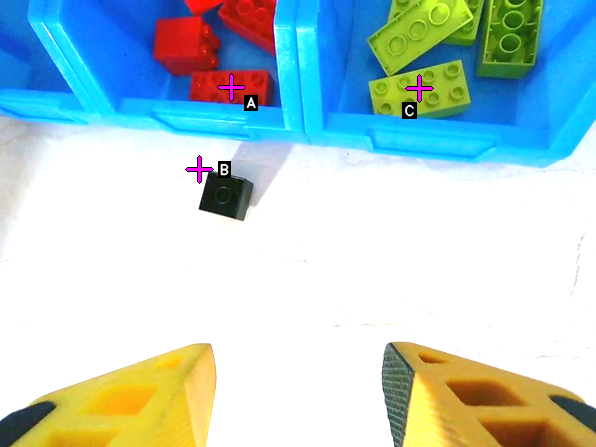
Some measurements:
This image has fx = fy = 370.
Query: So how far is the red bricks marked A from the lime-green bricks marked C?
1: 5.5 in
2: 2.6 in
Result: 1
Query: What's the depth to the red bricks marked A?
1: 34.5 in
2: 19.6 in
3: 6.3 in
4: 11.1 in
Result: 4
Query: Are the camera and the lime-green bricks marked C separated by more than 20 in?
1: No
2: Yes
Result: 1
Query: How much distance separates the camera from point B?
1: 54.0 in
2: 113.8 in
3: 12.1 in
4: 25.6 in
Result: 3
